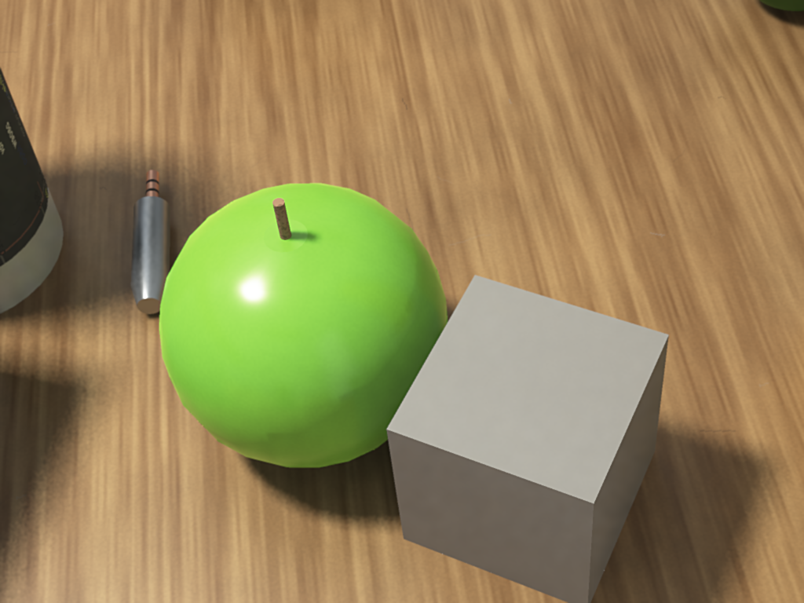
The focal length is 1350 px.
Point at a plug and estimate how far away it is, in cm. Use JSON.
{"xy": [150, 246], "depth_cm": 35.2}
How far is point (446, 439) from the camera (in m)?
0.266
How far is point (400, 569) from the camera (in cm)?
29.7
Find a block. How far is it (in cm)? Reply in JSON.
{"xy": [528, 437], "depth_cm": 26.5}
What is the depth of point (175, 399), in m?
0.332
